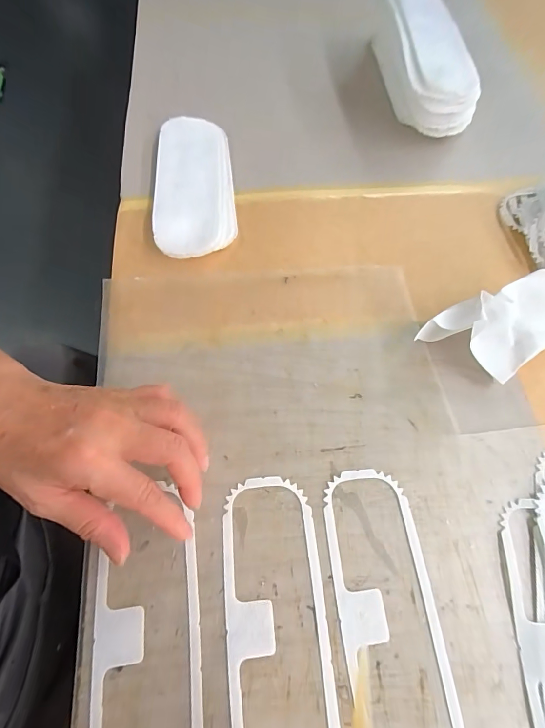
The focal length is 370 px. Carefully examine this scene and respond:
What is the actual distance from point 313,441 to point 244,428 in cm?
5.8

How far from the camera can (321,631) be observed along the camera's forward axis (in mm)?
255

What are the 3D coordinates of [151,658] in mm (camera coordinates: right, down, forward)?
(-80, 195, 245)

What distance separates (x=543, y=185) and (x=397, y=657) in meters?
0.477

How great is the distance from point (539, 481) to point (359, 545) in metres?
0.156

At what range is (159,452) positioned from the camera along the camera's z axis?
22.5 cm

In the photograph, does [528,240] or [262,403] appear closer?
[262,403]

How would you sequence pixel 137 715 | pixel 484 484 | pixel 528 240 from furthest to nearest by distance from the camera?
1. pixel 528 240
2. pixel 484 484
3. pixel 137 715

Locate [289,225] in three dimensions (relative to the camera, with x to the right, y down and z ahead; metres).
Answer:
(0.018, -0.146, 0.393)

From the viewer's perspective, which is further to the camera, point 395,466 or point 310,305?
point 310,305

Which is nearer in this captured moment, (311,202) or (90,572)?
(90,572)

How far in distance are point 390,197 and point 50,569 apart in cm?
49.8

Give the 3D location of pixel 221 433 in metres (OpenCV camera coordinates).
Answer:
(-0.042, 0.057, 0.306)

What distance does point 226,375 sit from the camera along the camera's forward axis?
1.074 feet

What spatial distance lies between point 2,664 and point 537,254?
0.585m

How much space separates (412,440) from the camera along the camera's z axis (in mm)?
309

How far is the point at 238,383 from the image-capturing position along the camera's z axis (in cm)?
32.5

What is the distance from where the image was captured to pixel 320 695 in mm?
241

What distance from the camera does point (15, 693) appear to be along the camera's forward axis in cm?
28.0

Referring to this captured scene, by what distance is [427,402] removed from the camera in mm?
323

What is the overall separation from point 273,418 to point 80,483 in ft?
0.506

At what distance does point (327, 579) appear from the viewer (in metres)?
0.268

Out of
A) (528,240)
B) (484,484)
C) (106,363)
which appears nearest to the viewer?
(484,484)
